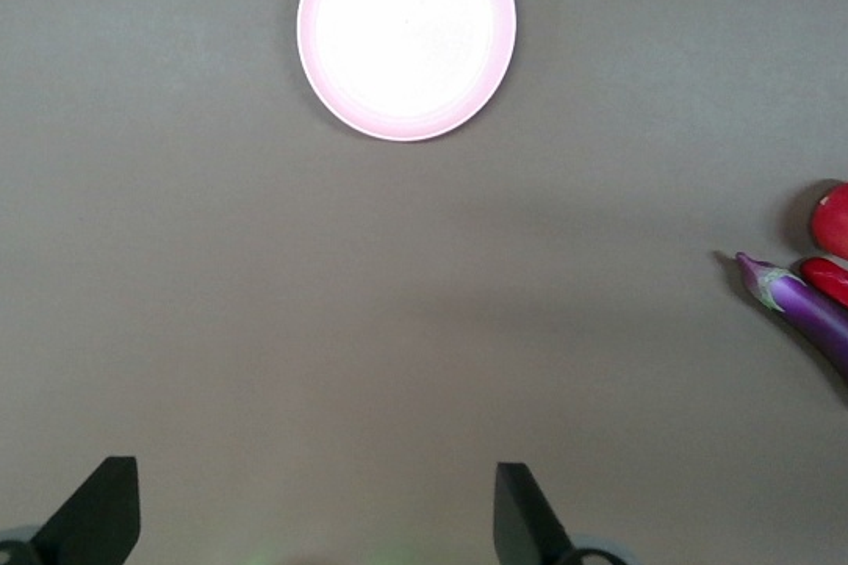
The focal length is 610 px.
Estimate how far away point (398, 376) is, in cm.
65.8
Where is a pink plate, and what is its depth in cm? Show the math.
Pixel: (407, 14)
Endpoints: (298, 25), (515, 25)
Apparent span = 515 - 298 = 217 px
Physical span ≈ 19.8 cm
Distance from the camera = focal length · physical span / apparent span = 610 · 19.8 / 217 = 55.7 cm
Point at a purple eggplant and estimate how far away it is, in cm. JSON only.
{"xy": [804, 307], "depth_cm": 58.2}
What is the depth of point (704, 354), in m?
0.640
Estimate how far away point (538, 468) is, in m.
0.679
